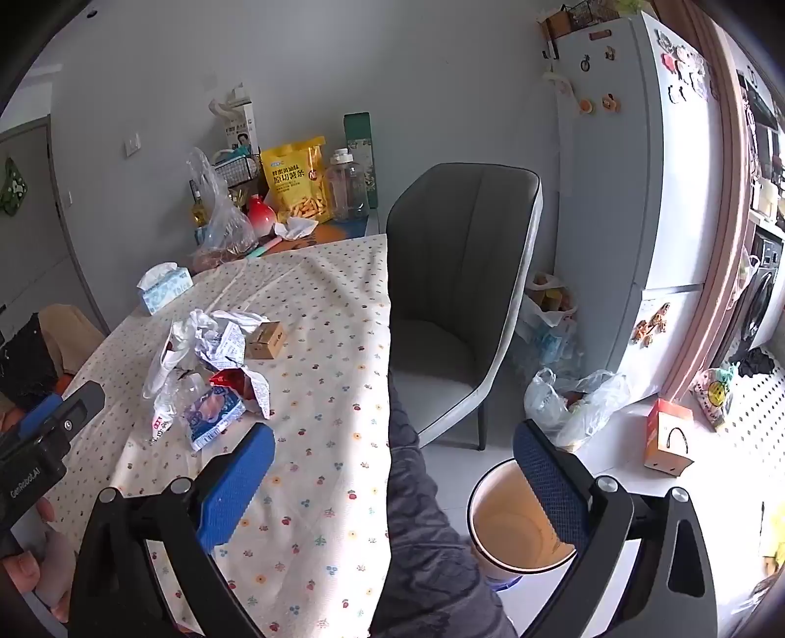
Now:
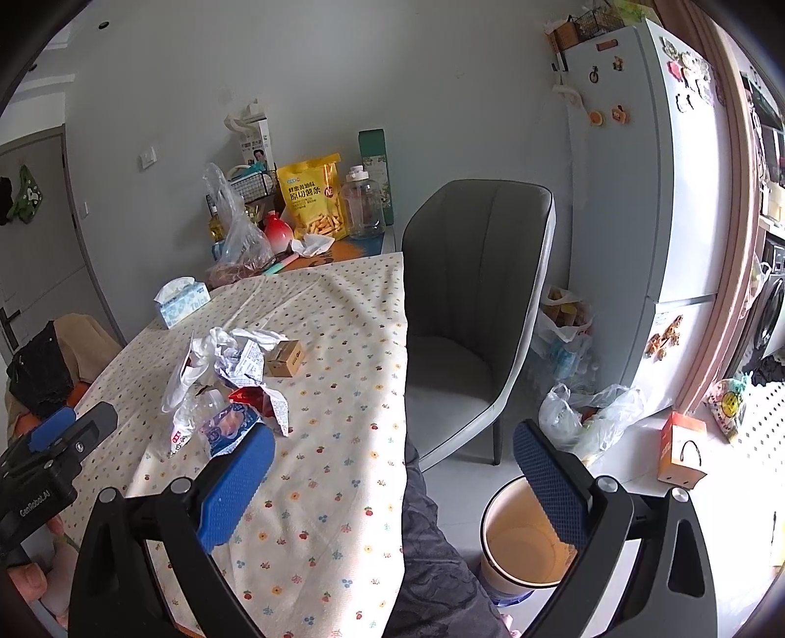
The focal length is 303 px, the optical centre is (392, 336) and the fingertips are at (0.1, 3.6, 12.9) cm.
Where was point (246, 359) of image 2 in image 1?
[226, 341]
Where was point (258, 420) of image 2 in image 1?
[239, 403]
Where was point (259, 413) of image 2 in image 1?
[240, 396]
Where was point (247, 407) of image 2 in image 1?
[227, 390]
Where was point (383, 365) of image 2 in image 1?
[365, 346]
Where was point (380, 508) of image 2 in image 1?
[364, 491]
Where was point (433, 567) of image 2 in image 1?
[438, 553]
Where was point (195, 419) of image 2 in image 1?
[175, 404]
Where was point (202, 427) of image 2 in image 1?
[183, 412]
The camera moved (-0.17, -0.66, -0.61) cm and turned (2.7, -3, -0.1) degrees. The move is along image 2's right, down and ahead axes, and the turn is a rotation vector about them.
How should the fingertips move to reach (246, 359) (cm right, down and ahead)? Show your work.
Same point in image 1: (226, 341)
Lens distortion: too large to triangulate
Estimated depth ≈ 32.9 cm
Right of the camera ≈ -17.4 cm
Down from the camera ≈ 2.7 cm
Offset = (right, down, depth) - fingertips = (-17.4, 2.7, 32.9) - (0.1, 3.6, 12.9) = (-17.5, -0.9, 20.0) cm
Between the fingers? no
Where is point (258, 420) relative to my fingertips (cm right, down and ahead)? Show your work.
Same point in image 1: (239, 403)
Lens distortion: too large to triangulate
Estimated depth ≈ 27.7 cm
Right of the camera ≈ -13.6 cm
Down from the camera ≈ 8.5 cm
Offset = (right, down, depth) - fingertips = (-13.6, 8.5, 27.7) - (0.1, 3.6, 12.9) = (-13.7, 4.9, 14.8) cm
Between the fingers? no
